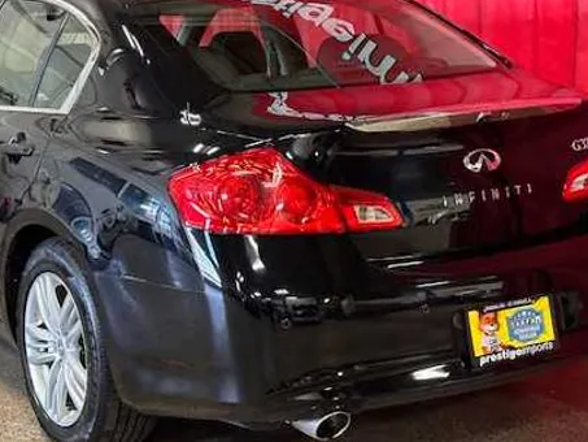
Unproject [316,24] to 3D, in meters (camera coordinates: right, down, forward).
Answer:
(0.06, -0.57, 3.10)

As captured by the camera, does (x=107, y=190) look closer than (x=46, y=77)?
Yes

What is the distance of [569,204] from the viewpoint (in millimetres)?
2657

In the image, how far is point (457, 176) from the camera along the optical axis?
8.07ft

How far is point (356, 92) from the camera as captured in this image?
2.72 m

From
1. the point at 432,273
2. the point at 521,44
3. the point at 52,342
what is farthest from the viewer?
the point at 521,44

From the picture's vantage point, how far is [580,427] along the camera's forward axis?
3115mm

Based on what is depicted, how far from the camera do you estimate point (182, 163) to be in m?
2.45

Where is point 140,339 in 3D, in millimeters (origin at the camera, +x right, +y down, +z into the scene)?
(-361, 280, 2519)

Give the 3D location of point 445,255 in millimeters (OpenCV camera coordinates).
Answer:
(344, 78, 2464)

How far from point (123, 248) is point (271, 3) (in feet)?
3.24

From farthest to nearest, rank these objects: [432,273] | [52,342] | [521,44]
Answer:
[521,44]
[52,342]
[432,273]

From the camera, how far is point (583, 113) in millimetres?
2717

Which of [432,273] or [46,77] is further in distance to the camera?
[46,77]

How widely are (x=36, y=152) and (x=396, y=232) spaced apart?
1.08 m

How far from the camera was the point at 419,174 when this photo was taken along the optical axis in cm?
242

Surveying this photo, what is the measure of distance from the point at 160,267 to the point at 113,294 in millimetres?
195

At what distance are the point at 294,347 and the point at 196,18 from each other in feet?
3.74

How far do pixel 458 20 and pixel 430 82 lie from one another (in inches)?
70.6

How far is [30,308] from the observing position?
3.03 meters

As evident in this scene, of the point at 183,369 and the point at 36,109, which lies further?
the point at 36,109

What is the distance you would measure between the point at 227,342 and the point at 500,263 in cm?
66

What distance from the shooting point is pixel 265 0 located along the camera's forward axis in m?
3.14
